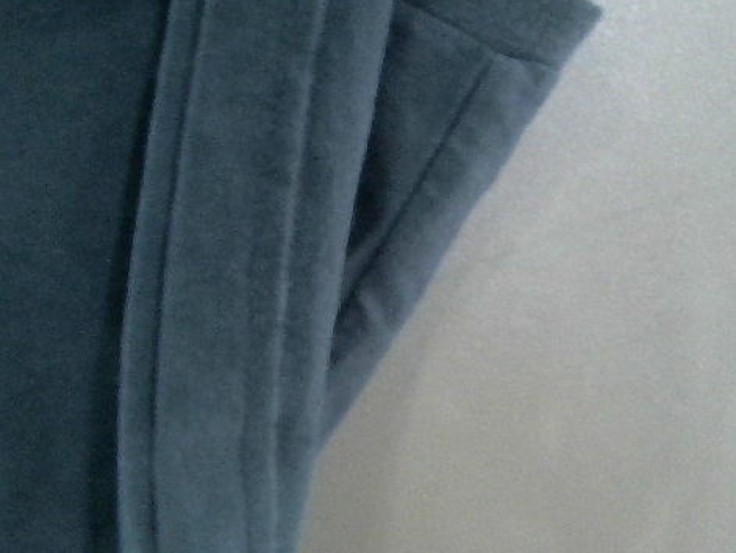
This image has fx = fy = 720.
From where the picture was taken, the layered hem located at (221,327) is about 138 millimetres away.
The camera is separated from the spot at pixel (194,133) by 140 millimetres.
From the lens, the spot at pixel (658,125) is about 167 millimetres away.
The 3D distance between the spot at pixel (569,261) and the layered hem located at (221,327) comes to 77 millimetres.
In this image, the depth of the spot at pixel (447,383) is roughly 154 millimetres.
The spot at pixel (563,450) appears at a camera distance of 158 millimetres.
